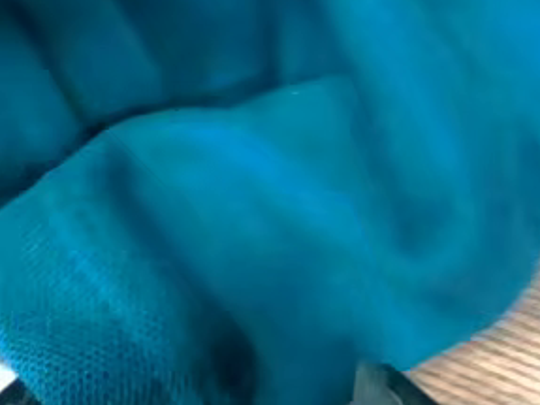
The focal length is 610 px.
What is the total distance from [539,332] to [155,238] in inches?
2.78

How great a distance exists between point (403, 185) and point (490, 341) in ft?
0.108

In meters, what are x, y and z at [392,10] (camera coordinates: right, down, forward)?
(0.023, -0.037, 0.116)

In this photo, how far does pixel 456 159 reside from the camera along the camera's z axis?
11.0cm

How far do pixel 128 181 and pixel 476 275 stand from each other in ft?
0.202

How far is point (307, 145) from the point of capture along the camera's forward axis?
0.360 ft

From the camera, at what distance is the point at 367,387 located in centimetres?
9.3

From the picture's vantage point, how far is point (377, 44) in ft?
0.378

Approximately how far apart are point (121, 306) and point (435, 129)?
0.062m

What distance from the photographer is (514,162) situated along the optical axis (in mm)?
111

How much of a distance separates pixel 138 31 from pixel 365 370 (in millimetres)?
84

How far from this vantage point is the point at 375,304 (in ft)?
0.351

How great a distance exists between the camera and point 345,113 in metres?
0.113

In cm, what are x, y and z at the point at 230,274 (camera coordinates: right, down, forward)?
(-0.7, 1.1, 9.9)

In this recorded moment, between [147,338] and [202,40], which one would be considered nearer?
[147,338]

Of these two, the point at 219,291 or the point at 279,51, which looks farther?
the point at 279,51

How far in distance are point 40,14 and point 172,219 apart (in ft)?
0.224

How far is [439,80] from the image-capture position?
0.113 metres

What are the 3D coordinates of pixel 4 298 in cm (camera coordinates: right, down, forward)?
(-3.8, 1.4, 8.6)

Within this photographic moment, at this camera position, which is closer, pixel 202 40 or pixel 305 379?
pixel 305 379

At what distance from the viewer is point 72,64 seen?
13.2cm
